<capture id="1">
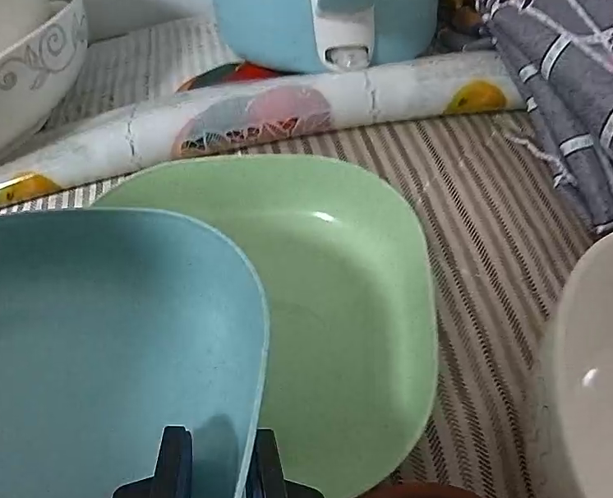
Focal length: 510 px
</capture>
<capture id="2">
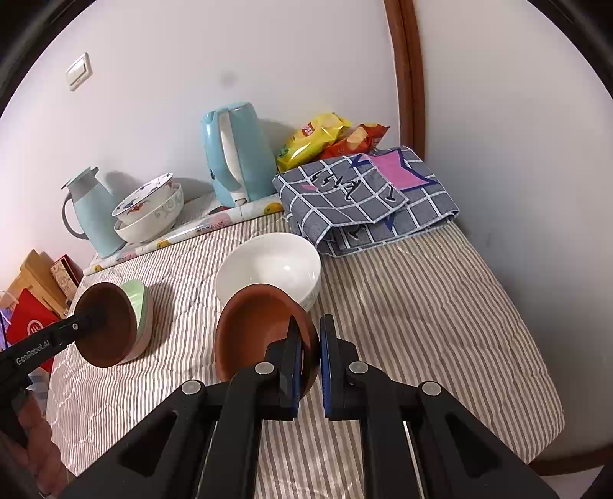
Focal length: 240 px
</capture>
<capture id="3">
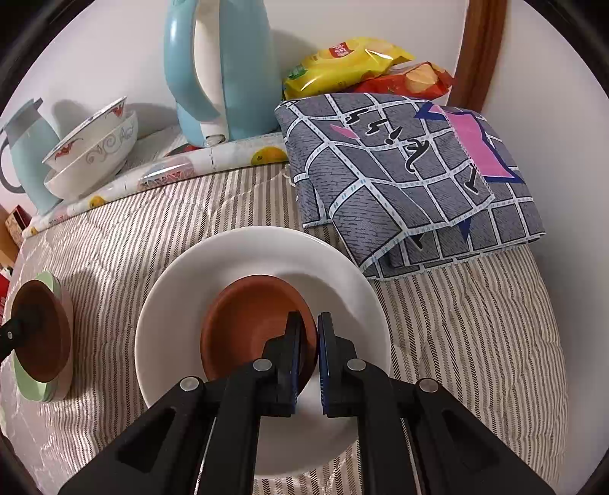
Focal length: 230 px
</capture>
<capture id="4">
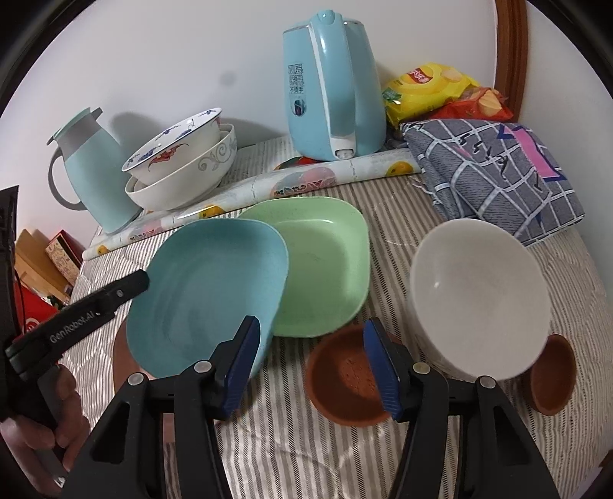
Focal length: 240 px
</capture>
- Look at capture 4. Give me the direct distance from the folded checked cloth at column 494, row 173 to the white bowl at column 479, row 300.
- roughly 6.4 in
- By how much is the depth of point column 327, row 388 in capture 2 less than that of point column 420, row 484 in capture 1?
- 2.2 in
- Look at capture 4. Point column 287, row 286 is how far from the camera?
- roughly 8.6 in
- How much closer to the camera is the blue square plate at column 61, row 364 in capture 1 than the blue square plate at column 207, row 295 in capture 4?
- 1.6 in
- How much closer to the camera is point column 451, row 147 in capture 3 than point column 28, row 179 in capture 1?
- 2.1 in
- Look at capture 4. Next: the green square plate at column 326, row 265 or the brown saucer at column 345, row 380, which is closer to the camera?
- the brown saucer
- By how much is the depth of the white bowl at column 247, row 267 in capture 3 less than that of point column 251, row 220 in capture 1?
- 3.6 in
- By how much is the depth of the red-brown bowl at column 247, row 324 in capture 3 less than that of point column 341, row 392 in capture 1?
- 2.0 in
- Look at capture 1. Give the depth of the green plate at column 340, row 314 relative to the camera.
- roughly 7.7 in
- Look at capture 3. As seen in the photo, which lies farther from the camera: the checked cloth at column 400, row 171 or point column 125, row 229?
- point column 125, row 229
